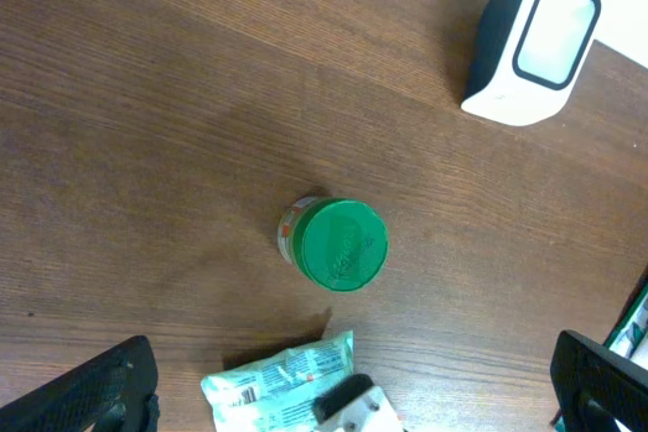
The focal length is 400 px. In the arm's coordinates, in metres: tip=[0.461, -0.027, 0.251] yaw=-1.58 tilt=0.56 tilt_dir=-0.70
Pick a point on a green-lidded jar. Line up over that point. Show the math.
Green-lidded jar: pixel (332, 227)
Going straight down, the gripper lands at: (239, 243)
Gap right in the picture ≈ 0.054 m
Gap up in the picture ≈ 0.018 m
Picture right, in the arm's axes = (cos(yaw), sin(yaw)) = (cos(-1.58), sin(-1.58)) = (-0.009, -1.000)
Picture up, in the arm's axes = (-sin(yaw), cos(yaw)) = (1.000, -0.009)
Move = gap right × picture right + gap up × picture up = 0.054 × (-0.009, -1.000) + 0.018 × (1.000, -0.009) = (0.018, -0.054) m
Target = tip + move = (0.461, -0.027) + (0.018, -0.054) = (0.479, -0.081) m
Length of the move = √(0.018² + (-0.054)²) = 0.057 m
Already lined up (within 0.02 m)? 0.057 ≥ 0.02, so no
